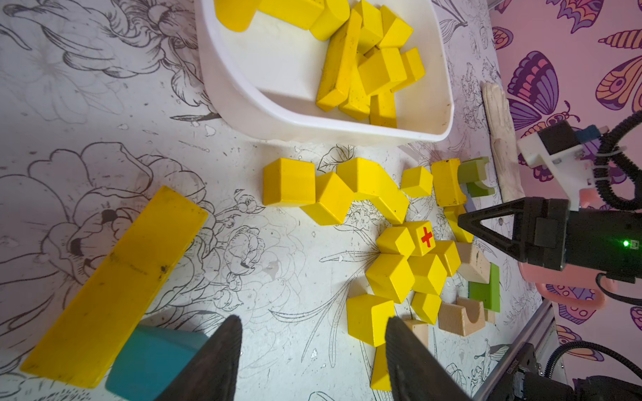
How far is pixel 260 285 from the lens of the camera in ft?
0.575

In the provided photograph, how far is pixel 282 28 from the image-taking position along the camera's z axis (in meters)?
0.210

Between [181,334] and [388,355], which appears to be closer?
[388,355]

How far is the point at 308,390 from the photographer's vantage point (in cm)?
18.9

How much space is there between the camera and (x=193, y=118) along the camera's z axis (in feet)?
0.526

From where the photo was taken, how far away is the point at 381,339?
0.200m

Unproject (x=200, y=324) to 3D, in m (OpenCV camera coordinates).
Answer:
(-0.076, 0.073, 0.150)

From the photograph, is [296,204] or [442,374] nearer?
[442,374]

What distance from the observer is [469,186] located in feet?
1.264

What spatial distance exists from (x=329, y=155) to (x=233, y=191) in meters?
0.098

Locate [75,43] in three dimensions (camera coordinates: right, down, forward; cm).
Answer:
(-13.7, -8.2, 12.8)

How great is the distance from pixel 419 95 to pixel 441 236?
0.583 ft

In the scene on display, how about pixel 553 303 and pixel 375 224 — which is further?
pixel 553 303

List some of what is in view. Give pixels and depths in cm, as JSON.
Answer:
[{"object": "teal block", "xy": [152, 354], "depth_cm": 12.3}, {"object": "long yellow plank", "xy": [115, 284], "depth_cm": 11.7}]

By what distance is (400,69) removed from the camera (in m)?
0.234

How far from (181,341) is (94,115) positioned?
0.417 feet

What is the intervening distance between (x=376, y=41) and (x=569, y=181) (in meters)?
0.247

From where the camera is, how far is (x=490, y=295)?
1.094 feet
